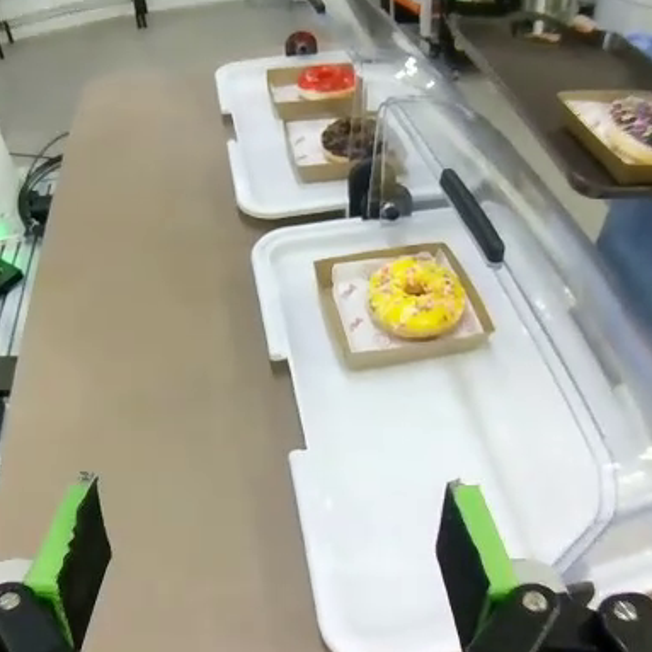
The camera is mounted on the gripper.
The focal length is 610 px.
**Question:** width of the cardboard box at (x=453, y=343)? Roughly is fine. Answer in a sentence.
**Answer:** That'd be about 15 cm.

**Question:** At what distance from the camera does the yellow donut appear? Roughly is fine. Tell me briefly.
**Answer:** Depth: 59 cm.

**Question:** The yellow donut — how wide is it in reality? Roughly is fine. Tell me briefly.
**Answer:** Just about 9 cm.

